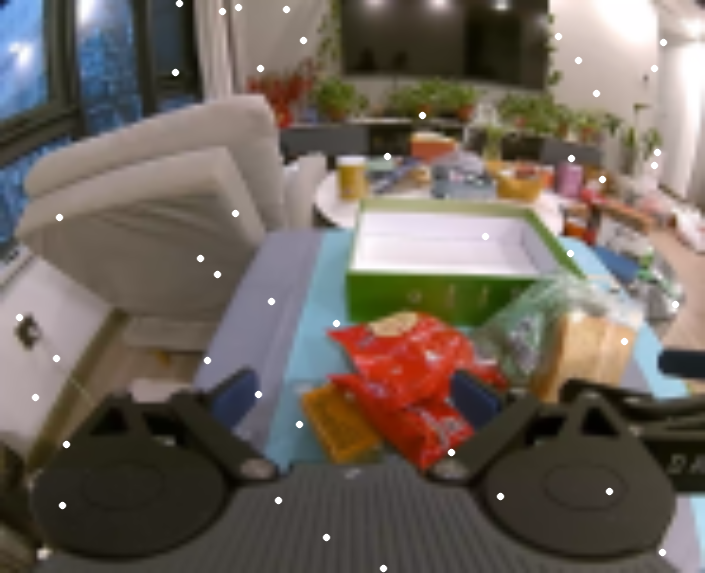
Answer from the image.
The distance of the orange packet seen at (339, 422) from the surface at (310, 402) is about 35 mm.
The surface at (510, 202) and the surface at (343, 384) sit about 839 mm from each other.
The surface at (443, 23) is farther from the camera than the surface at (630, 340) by 1437 mm.
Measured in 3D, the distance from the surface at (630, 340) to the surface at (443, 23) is 2431 mm.
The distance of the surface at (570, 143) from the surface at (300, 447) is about 2723 mm.
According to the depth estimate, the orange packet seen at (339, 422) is 229 mm from the camera.
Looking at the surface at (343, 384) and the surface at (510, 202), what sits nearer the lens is the surface at (343, 384).
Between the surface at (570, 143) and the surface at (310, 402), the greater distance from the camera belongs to the surface at (570, 143).
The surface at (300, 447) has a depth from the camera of 249 mm.
